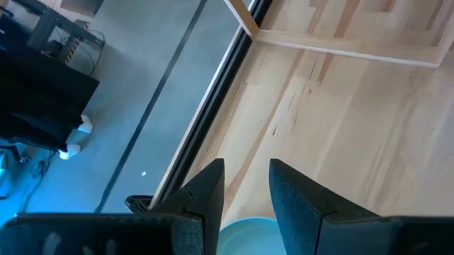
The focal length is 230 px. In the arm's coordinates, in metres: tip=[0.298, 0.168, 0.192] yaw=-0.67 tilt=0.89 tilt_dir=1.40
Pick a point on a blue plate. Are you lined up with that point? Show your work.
Blue plate: at (250, 237)
Going straight down, the gripper lands at: (325, 203)
Gap right in the picture ≈ -0.098 m
Gap up in the picture ≈ -0.038 m
Picture right, in the arm's axes = (cos(yaw), sin(yaw)) = (cos(-0.67), sin(-0.67)) = (0.784, -0.621)
Picture up, in the arm's axes = (-sin(yaw), cos(yaw)) = (0.621, 0.784)
Move = gap right · picture right + gap up · picture up = -0.098 · (0.784, -0.621) + (-0.038) · (0.621, 0.784) = (-0.100, 0.031) m
Target = tip + move = (0.298, 0.168) + (-0.100, 0.031) = (0.198, 0.199) m
Length of the move = √((-0.100)² + 0.031²) = 0.105 m
Lined up (within 0.02 m)? 0.105 ≥ 0.02, so no
